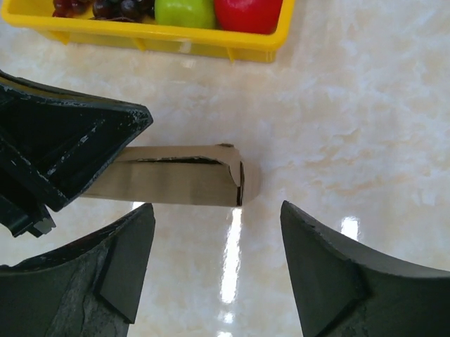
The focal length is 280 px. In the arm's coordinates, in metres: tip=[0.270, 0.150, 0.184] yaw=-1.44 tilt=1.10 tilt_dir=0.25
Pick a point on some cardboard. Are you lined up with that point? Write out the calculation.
Cardboard: pixel (211, 175)
Where the gripper would land if lowered straight down: (251, 219)
Gap right in the picture ≈ -0.011 m
Gap up in the picture ≈ 0.024 m
Picture right, in the arm's axes = (cos(yaw), sin(yaw)) = (cos(-1.44), sin(-1.44)) = (0.130, -0.991)
Picture up, in the arm's axes = (-sin(yaw), cos(yaw)) = (0.991, 0.130)
Move = gap right * picture right + gap up * picture up = -0.011 * (0.130, -0.991) + 0.024 * (0.991, 0.130) = (0.022, 0.014) m
Goal = tip + move = (0.270, 0.150) + (0.022, 0.014) = (0.292, 0.164) m
Length of the move = sqrt(0.022^2 + 0.014^2) = 0.026 m
Lined up (within 0.02 m)? 0.026 >= 0.02, so no
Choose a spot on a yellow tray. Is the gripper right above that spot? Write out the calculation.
Yellow tray: pixel (17, 17)
Where the gripper would land if lowered straight down: (251, 219)
Gap right in the picture ≈ -0.285 m
Gap up in the picture ≈ 0.249 m
Picture right, in the arm's axes = (cos(yaw), sin(yaw)) = (cos(-1.44), sin(-1.44)) = (0.130, -0.991)
Picture up, in the arm's axes = (-sin(yaw), cos(yaw)) = (0.991, 0.130)
Move = gap right * picture right + gap up * picture up = -0.285 * (0.130, -0.991) + 0.249 * (0.991, 0.130) = (0.210, 0.315) m
Goal = tip + move = (0.270, 0.150) + (0.210, 0.315) = (0.480, 0.465) m
Length of the move = sqrt(0.210^2 + 0.315^2) = 0.379 m
Lined up (within 0.02 m)? 0.379 >= 0.02, so no
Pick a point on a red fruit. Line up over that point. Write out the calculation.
Red fruit: pixel (255, 17)
Where the gripper would land if lowered straight down: (251, 219)
Gap right in the picture ≈ 0.014 m
Gap up in the picture ≈ 0.209 m
Picture right, in the arm's axes = (cos(yaw), sin(yaw)) = (cos(-1.44), sin(-1.44)) = (0.130, -0.991)
Picture up, in the arm's axes = (-sin(yaw), cos(yaw)) = (0.991, 0.130)
Move = gap right * picture right + gap up * picture up = 0.014 * (0.130, -0.991) + 0.209 * (0.991, 0.130) = (0.209, 0.013) m
Goal = tip + move = (0.270, 0.150) + (0.209, 0.013) = (0.479, 0.163) m
Length of the move = sqrt(0.209^2 + 0.013^2) = 0.209 m
Already lined up (within 0.02 m)? 0.209 >= 0.02, so no
